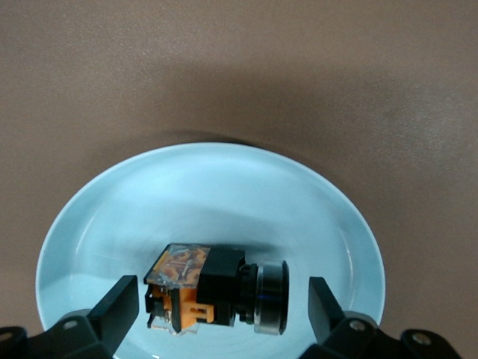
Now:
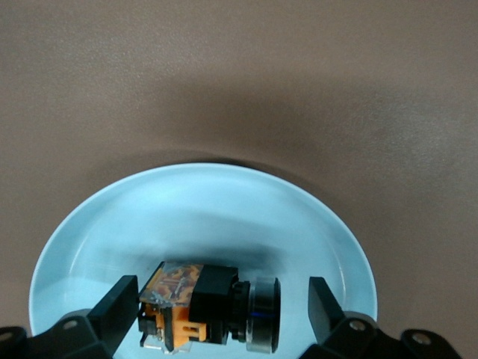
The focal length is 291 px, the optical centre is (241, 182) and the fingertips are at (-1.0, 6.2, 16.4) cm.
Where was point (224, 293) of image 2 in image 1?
[232, 275]
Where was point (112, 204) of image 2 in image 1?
[117, 186]
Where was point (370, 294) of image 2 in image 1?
[378, 279]
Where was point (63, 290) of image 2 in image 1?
[69, 281]
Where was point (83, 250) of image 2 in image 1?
[87, 236]
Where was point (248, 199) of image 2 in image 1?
[255, 181]
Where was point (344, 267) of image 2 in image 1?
[352, 251]
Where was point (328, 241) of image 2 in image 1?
[337, 224]
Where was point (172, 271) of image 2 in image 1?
[178, 253]
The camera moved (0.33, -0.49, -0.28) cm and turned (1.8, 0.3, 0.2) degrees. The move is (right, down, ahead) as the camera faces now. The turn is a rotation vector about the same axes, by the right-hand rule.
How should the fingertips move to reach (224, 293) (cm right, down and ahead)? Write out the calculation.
Same point in image 1: (232, 275)
Lens distortion: small
Corrected for the turn = (232, 275) rotated by (-1.8, -0.3, -0.2) degrees = (231, 285)
Shift in y = 285 - 293 = -8 px, too small to triangulate
Estimated depth ≈ 13.8 cm
Right of the camera = (x - centre x) * depth / focal length = (224 - 241) * 13.8 / 291 = -0.8 cm
Down from the camera = (y - centre y) * depth / focal length = (293 - 182) * 13.8 / 291 = 5.3 cm
Offset = (right, down, depth) - fingertips = (-0.8, 5.3, 13.8) - (-1.0, 6.2, 16.4) = (0.2, -0.9, -2.6) cm
If I closed now, would that point be between the fingertips? maybe
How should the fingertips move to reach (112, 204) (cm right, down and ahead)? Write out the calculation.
Same point in image 1: (117, 186)
Lens distortion: small
Corrected for the turn = (117, 186) rotated by (-1.8, -0.3, -0.2) degrees = (115, 196)
Shift in y = 196 - 204 = -8 px, too small to triangulate
Estimated depth ≈ 14.8 cm
Right of the camera = (x - centre x) * depth / focal length = (112 - 241) * 14.8 / 291 = -6.6 cm
Down from the camera = (y - centre y) * depth / focal length = (204 - 182) * 14.8 / 291 = 1.1 cm
Offset = (right, down, depth) - fingertips = (-6.6, 1.1, 14.8) - (-1.0, 6.2, 16.4) = (-5.6, -5.1, -1.6) cm
If I closed now, would that point be between the fingertips? no
